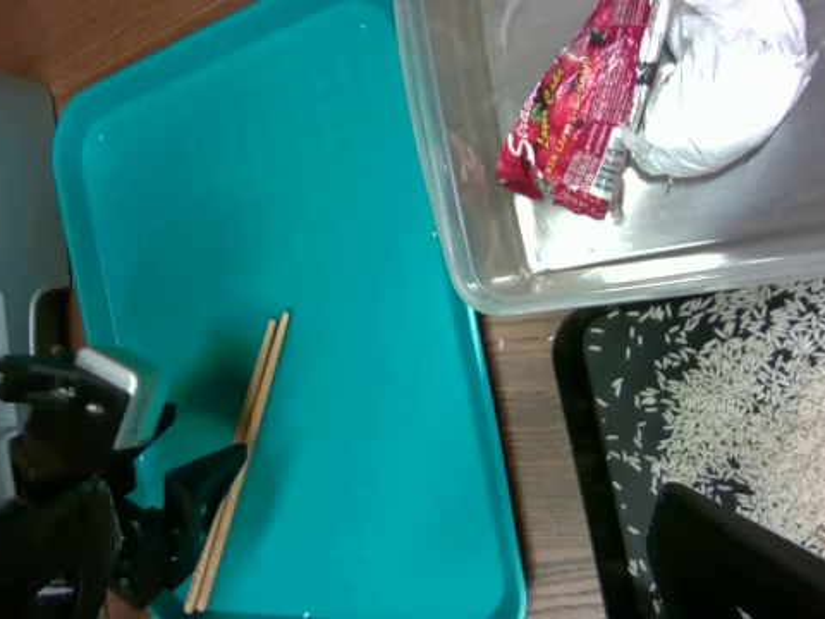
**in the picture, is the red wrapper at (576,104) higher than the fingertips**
Yes.

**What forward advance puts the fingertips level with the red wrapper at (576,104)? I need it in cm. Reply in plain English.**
The along-axis distance from the fingertips to the red wrapper at (576,104) works out to 20.8 centimetres.

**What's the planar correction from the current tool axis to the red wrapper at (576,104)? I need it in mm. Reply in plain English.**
The sideways and vertical offset from the gripper's axis to the red wrapper at (576,104) is 92 millimetres to the right and 49 millimetres up.

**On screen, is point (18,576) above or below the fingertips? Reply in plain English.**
In the picture, point (18,576) is below the fingertips.

